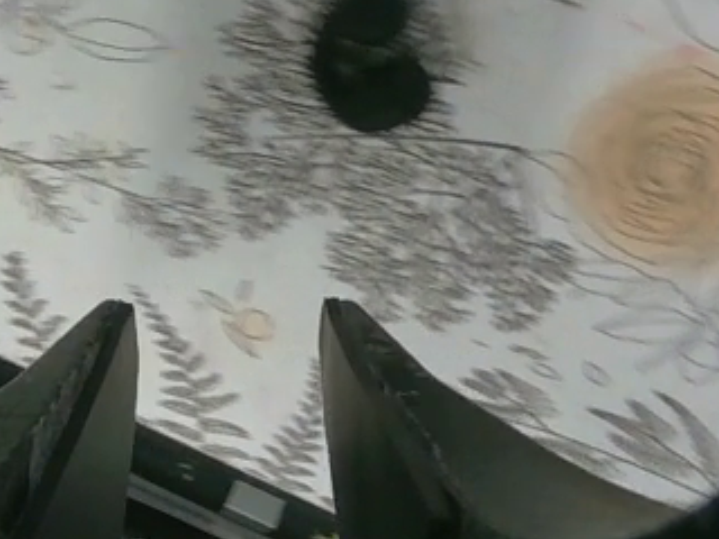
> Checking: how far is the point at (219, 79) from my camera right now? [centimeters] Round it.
19 cm from the camera.
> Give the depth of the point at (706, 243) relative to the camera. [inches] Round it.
It's about 8 in away.
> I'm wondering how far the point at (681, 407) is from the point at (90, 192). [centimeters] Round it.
Around 13 cm, point to point.
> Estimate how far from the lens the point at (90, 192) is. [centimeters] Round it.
That's 20 cm.
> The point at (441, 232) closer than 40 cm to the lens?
yes
